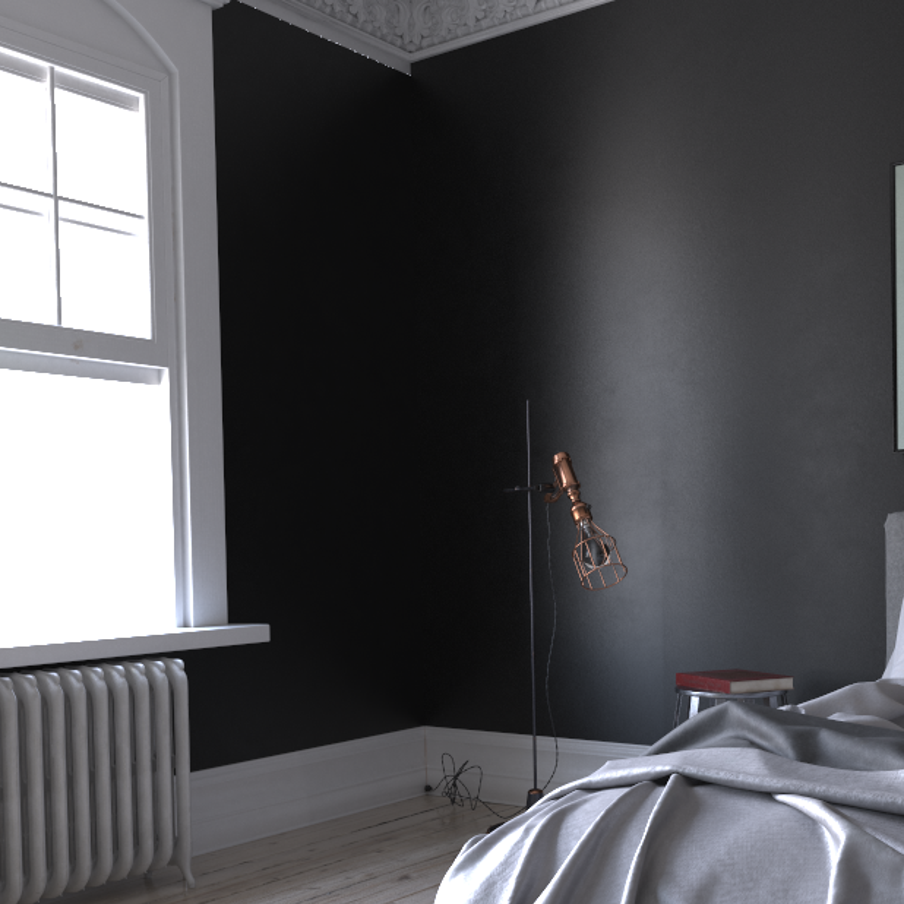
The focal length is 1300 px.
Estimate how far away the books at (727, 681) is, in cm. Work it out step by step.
Endpoints: (674, 681), (793, 681)
Actual span ~ 43.1 cm
Span in pixels = 793 - 674 = 119 px
Distance = focal length * actual span / span in pixels = 1300 * 43.1 / 119 = 470.8 cm
